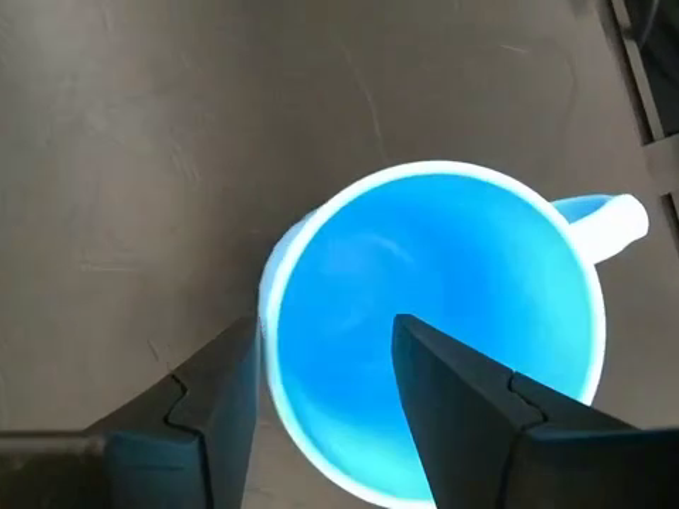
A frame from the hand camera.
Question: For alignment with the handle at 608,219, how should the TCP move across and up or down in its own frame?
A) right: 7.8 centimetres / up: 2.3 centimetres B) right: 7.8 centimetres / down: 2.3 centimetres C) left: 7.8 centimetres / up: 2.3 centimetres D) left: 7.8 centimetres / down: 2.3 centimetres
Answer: A)

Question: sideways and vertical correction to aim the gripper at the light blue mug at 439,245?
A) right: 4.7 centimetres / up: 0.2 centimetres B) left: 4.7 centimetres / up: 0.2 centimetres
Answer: A)

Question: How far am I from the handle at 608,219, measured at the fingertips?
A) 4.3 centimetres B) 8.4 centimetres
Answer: B)

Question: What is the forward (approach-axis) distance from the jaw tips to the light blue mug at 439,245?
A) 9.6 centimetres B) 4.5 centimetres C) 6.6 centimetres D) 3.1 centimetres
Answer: C)

